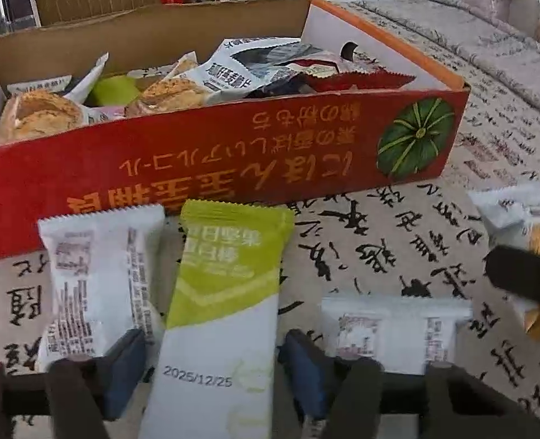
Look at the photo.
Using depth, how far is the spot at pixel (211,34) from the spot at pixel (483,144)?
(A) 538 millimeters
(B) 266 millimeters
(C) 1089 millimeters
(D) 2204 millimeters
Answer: B
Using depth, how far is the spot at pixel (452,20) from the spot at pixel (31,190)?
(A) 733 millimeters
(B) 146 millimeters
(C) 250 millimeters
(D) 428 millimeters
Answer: A
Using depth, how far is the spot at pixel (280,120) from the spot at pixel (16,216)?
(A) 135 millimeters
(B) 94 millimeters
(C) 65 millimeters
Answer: A
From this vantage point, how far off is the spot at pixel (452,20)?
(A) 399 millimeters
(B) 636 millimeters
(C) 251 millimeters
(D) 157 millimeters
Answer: B
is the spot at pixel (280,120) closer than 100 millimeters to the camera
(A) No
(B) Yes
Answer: A
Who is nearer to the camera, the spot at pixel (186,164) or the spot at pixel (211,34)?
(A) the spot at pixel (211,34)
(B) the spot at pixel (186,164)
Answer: B
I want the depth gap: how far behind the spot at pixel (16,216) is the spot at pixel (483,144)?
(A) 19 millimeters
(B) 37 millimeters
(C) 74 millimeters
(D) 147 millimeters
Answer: D
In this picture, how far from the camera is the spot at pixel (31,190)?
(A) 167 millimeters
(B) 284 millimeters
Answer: A
